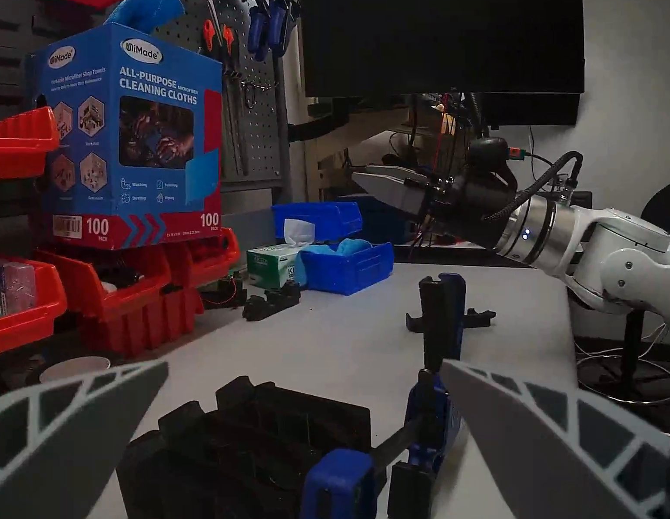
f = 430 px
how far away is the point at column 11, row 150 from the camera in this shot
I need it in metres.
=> 0.352m from the camera.
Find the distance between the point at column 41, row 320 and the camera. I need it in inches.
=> That's 14.5in.
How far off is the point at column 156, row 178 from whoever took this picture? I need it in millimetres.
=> Maybe 460mm.
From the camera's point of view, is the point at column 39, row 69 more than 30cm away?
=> yes
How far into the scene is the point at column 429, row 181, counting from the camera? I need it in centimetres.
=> Roughly 43.1cm.
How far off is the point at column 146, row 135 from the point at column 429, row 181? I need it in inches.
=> It comes to 12.2in.
